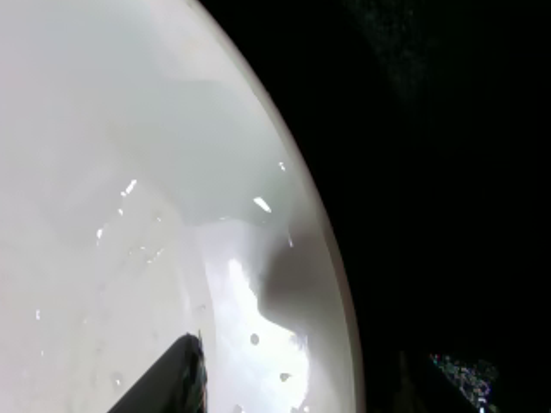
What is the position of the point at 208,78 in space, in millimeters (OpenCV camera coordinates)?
(-12, -22, 97)

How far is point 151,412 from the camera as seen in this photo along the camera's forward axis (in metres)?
0.069

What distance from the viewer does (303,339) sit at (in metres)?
0.102

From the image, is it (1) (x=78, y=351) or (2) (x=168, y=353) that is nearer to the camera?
(2) (x=168, y=353)

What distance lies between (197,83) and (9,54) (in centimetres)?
4.7

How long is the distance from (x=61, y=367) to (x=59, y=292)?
0.72 inches

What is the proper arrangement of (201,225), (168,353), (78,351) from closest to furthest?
1. (168,353)
2. (201,225)
3. (78,351)

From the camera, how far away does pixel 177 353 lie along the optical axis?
8.5 centimetres

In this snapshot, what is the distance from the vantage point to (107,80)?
0.107 m

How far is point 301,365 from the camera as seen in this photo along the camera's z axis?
103mm

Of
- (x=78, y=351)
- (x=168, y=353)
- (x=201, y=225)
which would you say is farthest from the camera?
(x=78, y=351)

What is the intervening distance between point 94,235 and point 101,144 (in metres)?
0.020

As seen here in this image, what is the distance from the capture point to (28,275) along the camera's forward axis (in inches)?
5.04

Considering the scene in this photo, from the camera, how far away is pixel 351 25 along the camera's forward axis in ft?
0.314

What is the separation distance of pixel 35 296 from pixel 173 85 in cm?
6.2

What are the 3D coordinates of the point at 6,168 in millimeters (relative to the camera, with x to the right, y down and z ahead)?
(-60, -8, 124)

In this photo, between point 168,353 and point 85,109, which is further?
point 85,109

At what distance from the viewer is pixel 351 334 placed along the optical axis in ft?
0.312

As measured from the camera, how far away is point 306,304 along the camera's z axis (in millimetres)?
99

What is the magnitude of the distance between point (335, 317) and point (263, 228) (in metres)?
0.020

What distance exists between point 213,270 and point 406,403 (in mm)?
44

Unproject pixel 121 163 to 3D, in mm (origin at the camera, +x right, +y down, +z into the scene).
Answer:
(-30, -9, 111)

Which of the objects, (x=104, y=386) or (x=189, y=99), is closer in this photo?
(x=189, y=99)
